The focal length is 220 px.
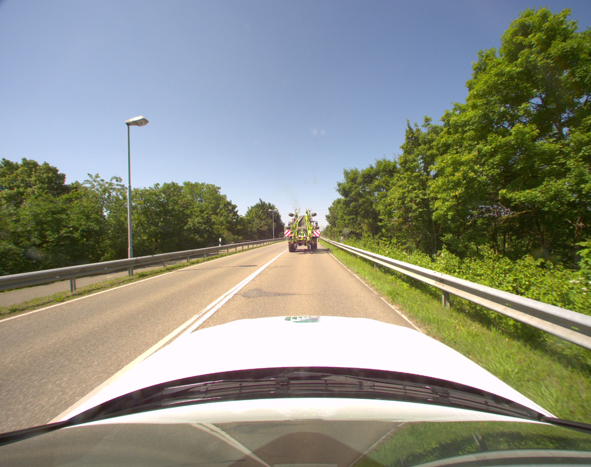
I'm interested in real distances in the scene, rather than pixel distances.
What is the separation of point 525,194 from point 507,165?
2.06 meters

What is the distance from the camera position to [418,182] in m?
12.1

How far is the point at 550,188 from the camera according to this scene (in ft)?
19.0

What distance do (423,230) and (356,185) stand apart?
9.02 meters

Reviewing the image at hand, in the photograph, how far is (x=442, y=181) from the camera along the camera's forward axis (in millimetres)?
7161

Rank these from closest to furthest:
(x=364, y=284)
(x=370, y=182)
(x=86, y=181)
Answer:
1. (x=364, y=284)
2. (x=86, y=181)
3. (x=370, y=182)

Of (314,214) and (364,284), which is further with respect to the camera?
(314,214)

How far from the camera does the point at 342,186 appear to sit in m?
20.5

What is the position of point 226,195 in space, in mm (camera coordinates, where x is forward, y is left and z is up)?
(65603, 21780, 10741)

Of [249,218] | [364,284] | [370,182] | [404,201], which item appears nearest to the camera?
[364,284]

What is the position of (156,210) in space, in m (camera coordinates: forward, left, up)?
(18.38, 11.89, 1.78)

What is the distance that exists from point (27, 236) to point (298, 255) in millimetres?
13896

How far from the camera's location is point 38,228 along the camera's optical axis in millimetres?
10449

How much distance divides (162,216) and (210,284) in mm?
14853

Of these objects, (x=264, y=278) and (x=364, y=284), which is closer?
(x=364, y=284)

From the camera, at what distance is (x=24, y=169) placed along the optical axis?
2661 cm

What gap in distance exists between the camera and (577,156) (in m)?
5.80

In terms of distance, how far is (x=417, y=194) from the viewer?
11.6 meters

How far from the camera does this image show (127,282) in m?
7.14

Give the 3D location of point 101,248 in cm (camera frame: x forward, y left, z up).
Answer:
(1307, 1170, -93)

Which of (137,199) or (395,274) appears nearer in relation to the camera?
(395,274)

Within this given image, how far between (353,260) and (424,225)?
5966 millimetres

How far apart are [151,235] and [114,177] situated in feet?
15.5
